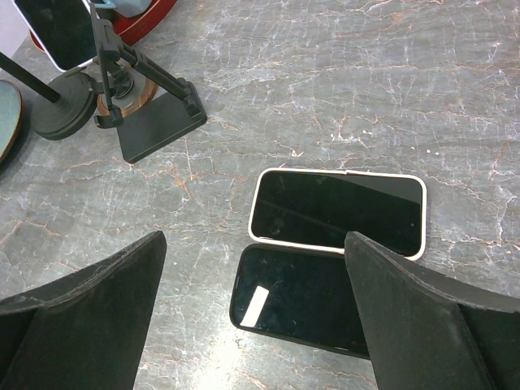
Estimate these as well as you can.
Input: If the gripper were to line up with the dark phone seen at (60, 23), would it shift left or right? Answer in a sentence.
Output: Relative to the end effector, the dark phone seen at (60, 23) falls on the left.
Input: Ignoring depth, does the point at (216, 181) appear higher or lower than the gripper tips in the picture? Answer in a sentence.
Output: In the picture, the point at (216, 181) appears higher than the gripper tips.
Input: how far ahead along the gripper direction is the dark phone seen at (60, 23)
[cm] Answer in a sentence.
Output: The forward distance from the fingertips along the gripper's axis to the dark phone seen at (60, 23) is 29.3 cm.
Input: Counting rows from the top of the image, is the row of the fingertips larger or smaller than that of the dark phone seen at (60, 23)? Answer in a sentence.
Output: The row number is larger for the fingertips.
